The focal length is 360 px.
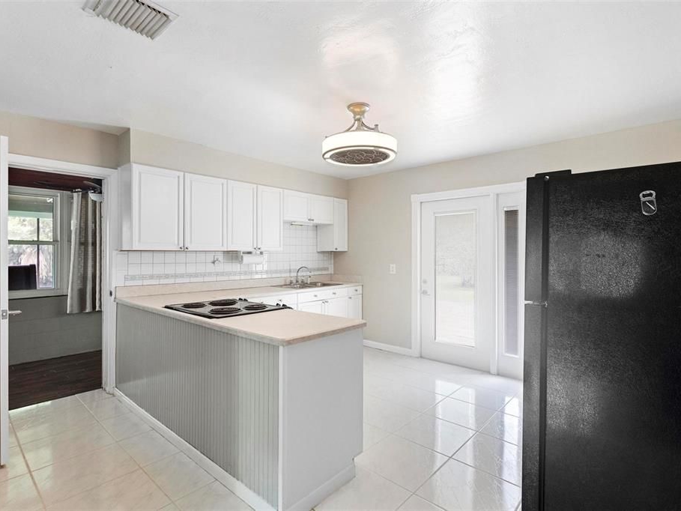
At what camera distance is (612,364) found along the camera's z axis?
3.38 feet

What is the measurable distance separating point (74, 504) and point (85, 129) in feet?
9.46

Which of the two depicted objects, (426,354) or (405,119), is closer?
(405,119)

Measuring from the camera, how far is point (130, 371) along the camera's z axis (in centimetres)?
314

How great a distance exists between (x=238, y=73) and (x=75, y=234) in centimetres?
384

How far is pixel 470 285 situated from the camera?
4186mm

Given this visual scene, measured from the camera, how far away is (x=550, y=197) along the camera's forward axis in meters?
1.15

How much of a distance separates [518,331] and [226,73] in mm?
3603

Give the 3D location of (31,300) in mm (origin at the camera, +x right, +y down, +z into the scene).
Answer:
(-3784, 548, 4514)

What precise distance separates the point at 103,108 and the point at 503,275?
3971 millimetres

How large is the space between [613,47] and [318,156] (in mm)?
2814

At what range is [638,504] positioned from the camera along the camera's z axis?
1012mm

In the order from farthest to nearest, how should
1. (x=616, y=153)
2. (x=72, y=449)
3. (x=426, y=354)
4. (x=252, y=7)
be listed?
(x=426, y=354)
(x=616, y=153)
(x=72, y=449)
(x=252, y=7)

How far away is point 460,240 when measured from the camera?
4285 mm

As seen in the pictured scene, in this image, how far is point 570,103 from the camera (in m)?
2.64

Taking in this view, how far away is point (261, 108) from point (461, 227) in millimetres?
2645

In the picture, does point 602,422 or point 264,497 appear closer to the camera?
point 602,422

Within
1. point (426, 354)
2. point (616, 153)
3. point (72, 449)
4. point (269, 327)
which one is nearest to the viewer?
point (269, 327)

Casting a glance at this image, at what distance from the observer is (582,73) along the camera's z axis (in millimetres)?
2210

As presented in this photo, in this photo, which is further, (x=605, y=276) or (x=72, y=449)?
(x=72, y=449)

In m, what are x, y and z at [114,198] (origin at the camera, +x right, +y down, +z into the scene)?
(-2.10, -0.53, 3.41)

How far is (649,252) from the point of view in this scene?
99cm

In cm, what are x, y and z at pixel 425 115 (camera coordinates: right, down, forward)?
(68, -111, 288)
